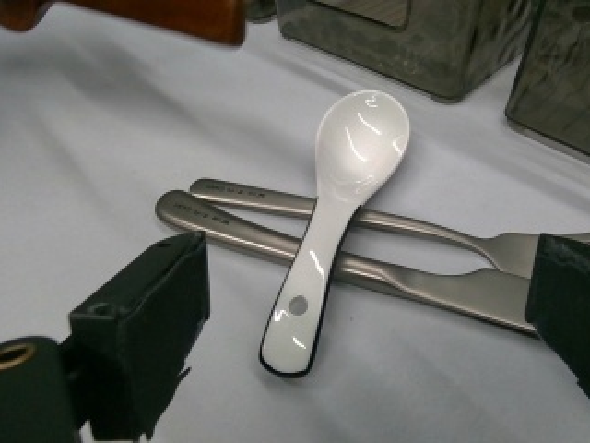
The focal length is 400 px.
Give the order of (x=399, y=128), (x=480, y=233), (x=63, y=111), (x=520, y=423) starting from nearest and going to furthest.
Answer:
(x=520, y=423), (x=480, y=233), (x=399, y=128), (x=63, y=111)

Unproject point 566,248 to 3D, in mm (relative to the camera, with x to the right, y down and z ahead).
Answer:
(54, 5, 76)

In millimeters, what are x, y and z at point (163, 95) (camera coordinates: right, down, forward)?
(-81, -78, 255)

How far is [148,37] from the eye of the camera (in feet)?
1.04

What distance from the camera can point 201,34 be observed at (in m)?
0.14

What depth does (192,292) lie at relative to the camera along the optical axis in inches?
3.23

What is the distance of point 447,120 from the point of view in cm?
20.2

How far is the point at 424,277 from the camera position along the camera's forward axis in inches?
5.49

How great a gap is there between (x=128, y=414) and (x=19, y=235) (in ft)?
0.52

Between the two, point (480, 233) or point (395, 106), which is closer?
point (480, 233)

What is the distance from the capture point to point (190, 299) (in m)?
0.08

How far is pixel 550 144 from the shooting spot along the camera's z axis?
180mm

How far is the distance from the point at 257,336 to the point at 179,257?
2.62 inches

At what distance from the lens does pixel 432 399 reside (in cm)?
11.5

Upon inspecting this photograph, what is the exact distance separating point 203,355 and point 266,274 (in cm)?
3.6

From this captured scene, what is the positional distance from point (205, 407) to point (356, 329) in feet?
0.17

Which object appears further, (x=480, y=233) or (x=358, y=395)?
(x=480, y=233)

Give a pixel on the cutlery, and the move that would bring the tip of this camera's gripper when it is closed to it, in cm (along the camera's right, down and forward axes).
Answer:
[399,264], offset (2.1, 1.0, 3.7)
